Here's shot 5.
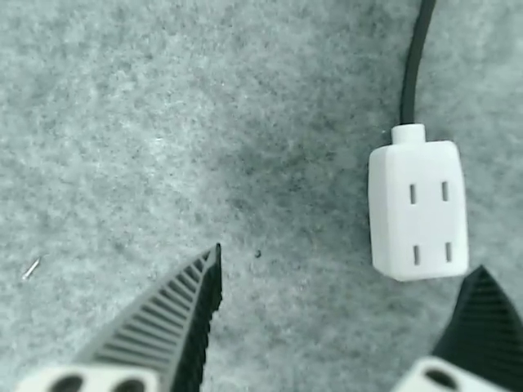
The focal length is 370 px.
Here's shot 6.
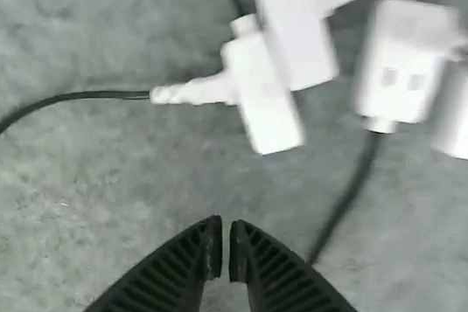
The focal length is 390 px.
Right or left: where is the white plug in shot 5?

right

